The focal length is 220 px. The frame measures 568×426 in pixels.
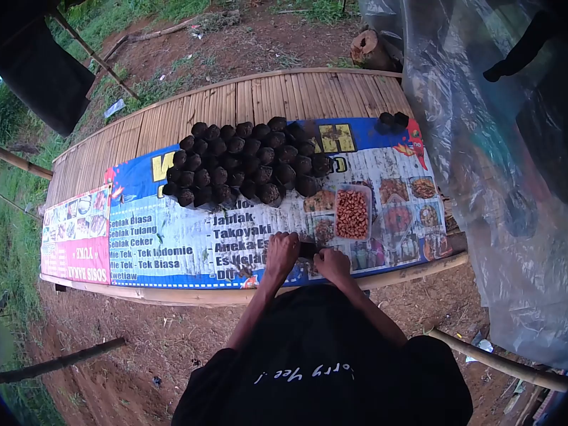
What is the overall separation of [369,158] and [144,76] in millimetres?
3553

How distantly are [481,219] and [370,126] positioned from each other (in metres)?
0.700

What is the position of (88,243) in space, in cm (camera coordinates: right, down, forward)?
(-97.2, 14.9, 74.5)

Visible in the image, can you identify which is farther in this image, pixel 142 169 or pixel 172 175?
pixel 142 169

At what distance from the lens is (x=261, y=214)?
697 millimetres

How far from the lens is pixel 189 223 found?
710 mm

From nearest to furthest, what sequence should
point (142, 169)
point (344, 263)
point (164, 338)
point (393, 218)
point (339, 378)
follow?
point (339, 378) → point (344, 263) → point (393, 218) → point (142, 169) → point (164, 338)

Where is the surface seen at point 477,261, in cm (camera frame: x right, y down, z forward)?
(97.3, 24.2, 74.6)

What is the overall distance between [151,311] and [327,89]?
198.9cm

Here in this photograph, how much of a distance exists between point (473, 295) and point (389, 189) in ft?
5.156

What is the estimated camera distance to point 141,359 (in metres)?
1.372

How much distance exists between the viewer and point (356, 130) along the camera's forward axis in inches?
28.70

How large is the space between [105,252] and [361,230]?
1.054 meters

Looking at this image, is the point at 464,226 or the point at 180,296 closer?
the point at 180,296

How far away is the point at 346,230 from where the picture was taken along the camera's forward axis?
0.640 meters

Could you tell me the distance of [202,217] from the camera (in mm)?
712

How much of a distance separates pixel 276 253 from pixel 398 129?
0.629 meters

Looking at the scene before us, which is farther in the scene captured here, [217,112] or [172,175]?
[217,112]

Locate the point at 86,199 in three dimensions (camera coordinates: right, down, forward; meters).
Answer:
(-1.050, -0.074, 0.799)

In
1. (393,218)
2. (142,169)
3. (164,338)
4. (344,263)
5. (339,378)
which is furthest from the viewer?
(164,338)

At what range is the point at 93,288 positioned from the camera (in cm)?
67.8

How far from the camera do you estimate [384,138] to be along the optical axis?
730mm

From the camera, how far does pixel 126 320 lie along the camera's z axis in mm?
1435
